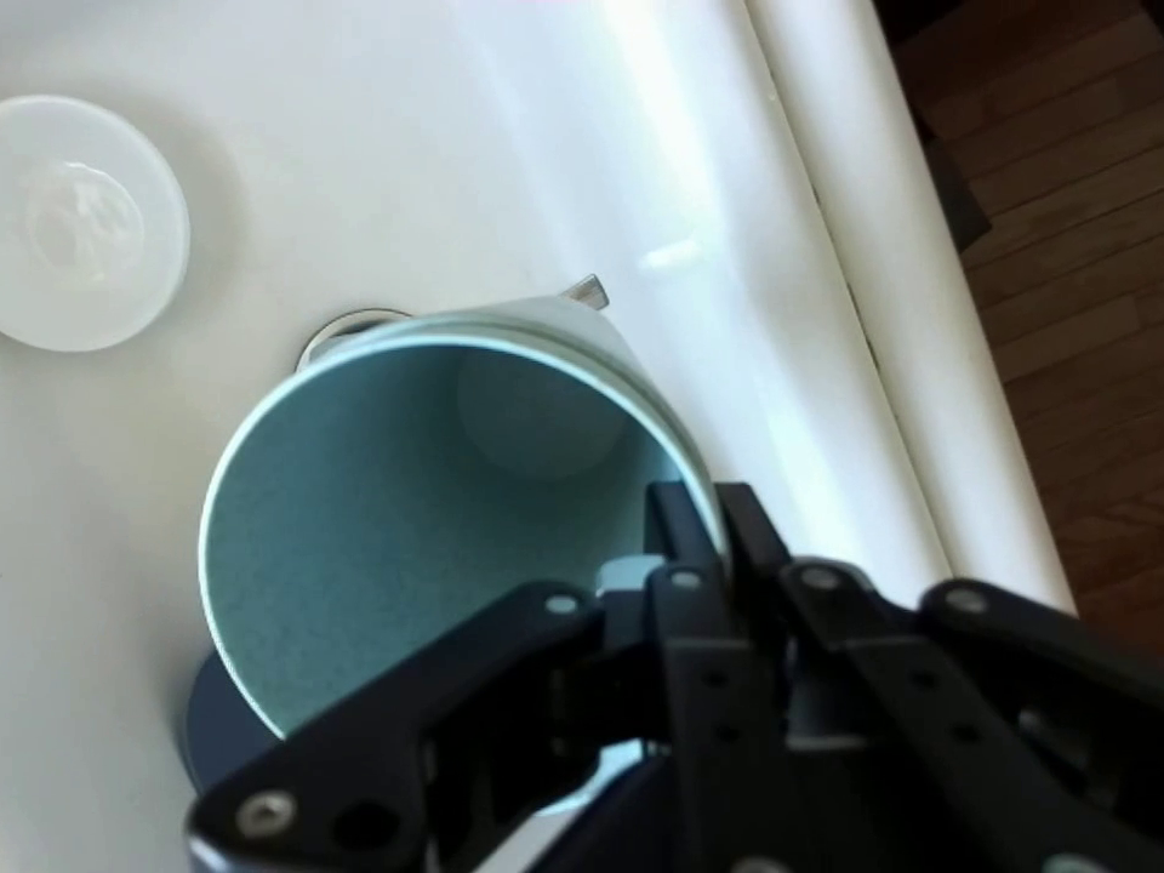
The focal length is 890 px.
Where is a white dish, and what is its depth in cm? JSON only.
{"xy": [58, 222], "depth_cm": 50.6}
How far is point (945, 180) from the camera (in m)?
1.080
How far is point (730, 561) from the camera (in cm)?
14.9
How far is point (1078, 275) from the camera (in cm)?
124.9
